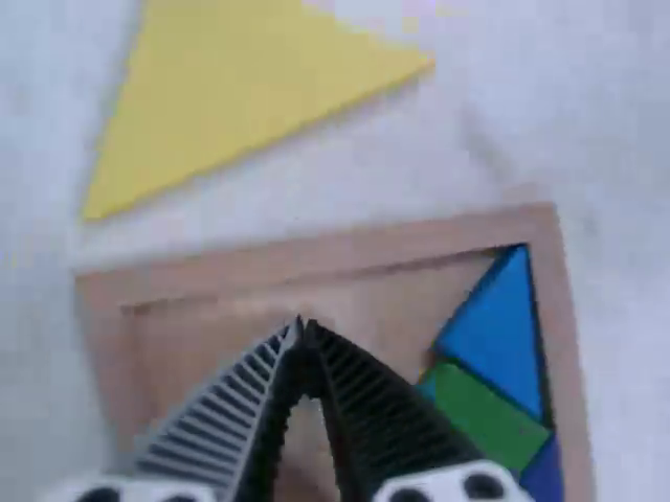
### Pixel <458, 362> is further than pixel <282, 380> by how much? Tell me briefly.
Roughly 0.020 metres.

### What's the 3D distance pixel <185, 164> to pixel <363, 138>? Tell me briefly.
The distance is about 0.045 metres.

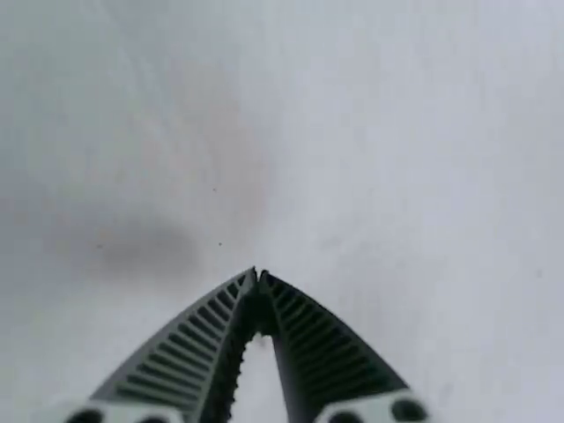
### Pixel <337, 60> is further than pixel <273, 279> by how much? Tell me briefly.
Roughly 0.040 metres.

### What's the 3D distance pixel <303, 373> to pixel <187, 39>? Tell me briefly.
The distance is about 0.110 metres.

